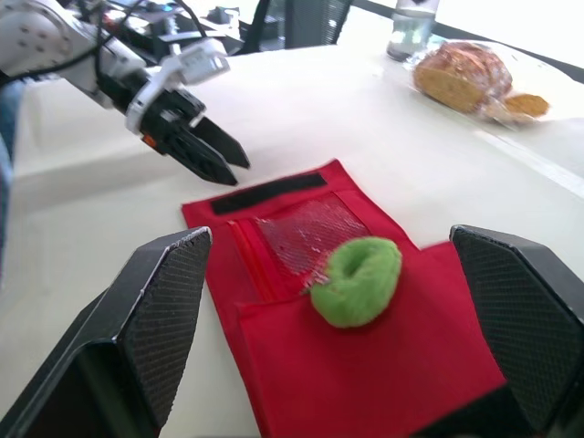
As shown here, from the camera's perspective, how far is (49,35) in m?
0.315

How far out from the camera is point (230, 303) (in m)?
0.273

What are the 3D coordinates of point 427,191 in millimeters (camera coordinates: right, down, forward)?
(144, -29, 387)

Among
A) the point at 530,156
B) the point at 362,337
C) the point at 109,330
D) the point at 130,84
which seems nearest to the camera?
the point at 109,330

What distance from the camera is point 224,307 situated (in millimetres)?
270

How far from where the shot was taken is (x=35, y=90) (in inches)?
21.42

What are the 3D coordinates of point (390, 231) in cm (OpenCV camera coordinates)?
(8.8, 1.2, 32.9)

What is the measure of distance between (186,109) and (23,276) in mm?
206

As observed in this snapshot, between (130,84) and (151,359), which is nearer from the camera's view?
(151,359)

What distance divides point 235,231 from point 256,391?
14.9 cm

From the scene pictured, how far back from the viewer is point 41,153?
0.424 meters

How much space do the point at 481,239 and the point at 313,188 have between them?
11.70 inches

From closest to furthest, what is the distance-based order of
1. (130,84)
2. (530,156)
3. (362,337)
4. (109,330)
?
1. (109,330)
2. (362,337)
3. (130,84)
4. (530,156)

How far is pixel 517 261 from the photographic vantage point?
72 mm

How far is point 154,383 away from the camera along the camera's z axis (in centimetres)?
6.5

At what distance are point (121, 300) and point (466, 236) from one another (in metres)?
0.084

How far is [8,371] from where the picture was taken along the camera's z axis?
23.2cm

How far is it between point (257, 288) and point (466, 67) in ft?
1.479

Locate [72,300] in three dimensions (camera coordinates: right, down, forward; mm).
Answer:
(-174, 65, 275)

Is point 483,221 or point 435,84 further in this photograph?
point 435,84

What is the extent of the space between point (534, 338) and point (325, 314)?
7.04 inches

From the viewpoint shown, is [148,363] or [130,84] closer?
[148,363]

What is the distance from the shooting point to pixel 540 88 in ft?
1.864
